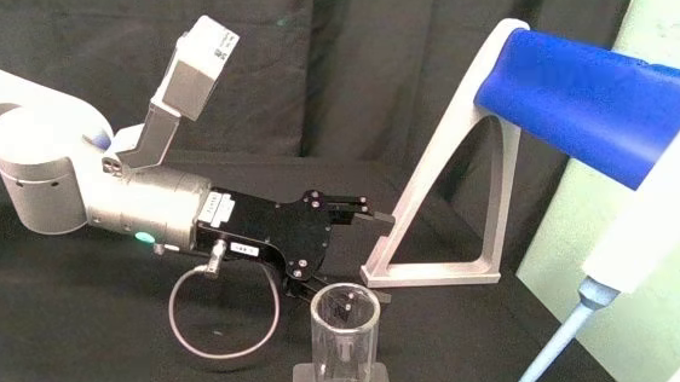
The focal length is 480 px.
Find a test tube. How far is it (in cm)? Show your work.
Pixel: (346, 308)
Edge pixels: (316, 378), (370, 378)
Apparent size = 370 − 316 = 54 px
True size ≈ 1.5 cm
Depth = focal length × true size / apparent size = 480 × 1.5 / 54 = 13.3 cm
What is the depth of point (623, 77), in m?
0.30
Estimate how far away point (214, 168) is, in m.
0.74
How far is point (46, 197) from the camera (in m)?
0.34
